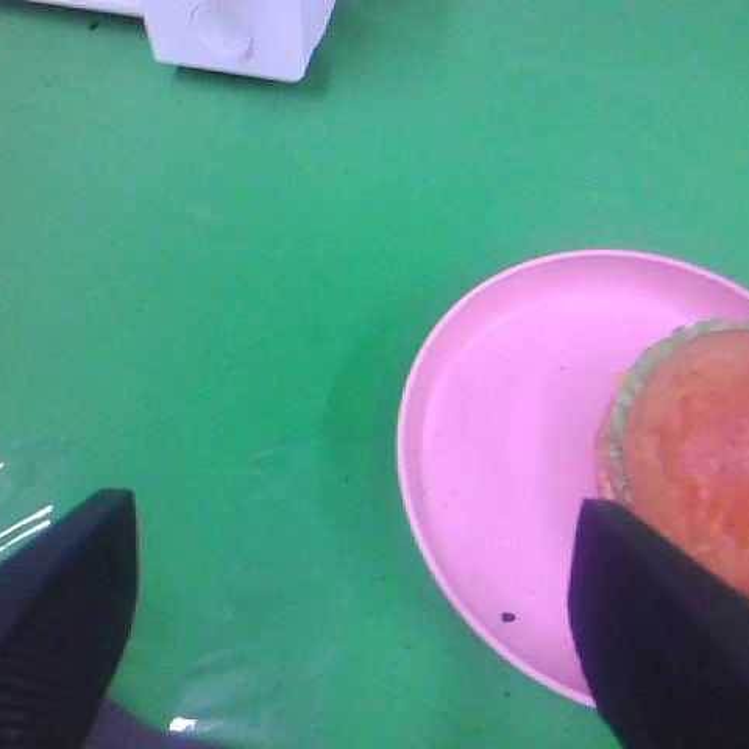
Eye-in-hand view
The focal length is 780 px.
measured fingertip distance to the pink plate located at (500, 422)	0.269 m
